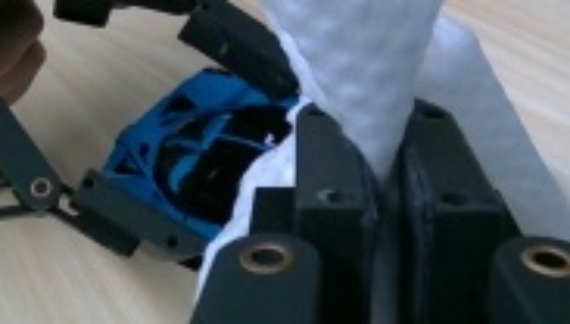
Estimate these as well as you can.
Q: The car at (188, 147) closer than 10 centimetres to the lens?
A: No.
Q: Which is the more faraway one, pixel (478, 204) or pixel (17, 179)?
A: Pixel (17, 179).
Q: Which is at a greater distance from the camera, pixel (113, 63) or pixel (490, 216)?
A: Pixel (113, 63).
